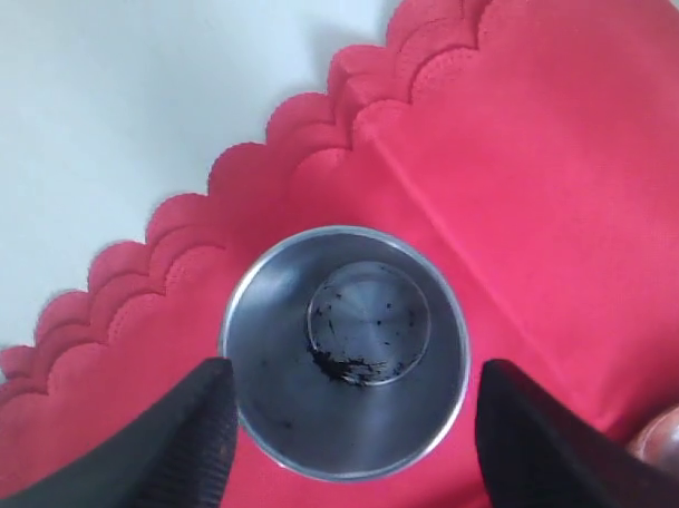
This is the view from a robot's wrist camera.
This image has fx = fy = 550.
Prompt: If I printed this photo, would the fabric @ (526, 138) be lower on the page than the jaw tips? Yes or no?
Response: no

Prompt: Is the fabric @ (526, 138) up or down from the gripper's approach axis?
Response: up

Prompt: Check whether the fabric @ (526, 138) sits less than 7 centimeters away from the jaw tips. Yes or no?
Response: no

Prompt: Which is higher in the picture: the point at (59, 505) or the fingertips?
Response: the fingertips

